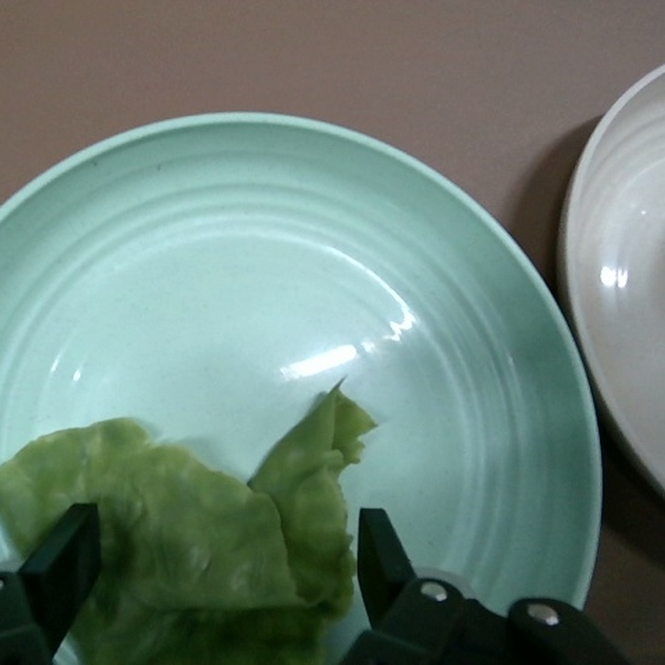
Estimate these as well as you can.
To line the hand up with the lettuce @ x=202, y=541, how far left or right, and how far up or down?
To center the lettuce @ x=202, y=541 on the tool axis, the gripper moves 0.6 centimeters left and 0.8 centimeters up.
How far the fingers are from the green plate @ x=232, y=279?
The distance separating the green plate @ x=232, y=279 from the fingertips is 8.5 centimeters.
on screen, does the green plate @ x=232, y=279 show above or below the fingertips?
The green plate @ x=232, y=279 appears above the fingertips in the image.
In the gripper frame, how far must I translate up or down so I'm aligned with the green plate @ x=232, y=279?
The gripper's vertical error to the green plate @ x=232, y=279, expressed in its own frame, is 8.0 centimeters up.
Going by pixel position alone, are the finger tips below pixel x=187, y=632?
No.
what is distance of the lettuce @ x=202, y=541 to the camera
As far as I can tell, the lettuce @ x=202, y=541 is 14.7 centimeters from the camera.
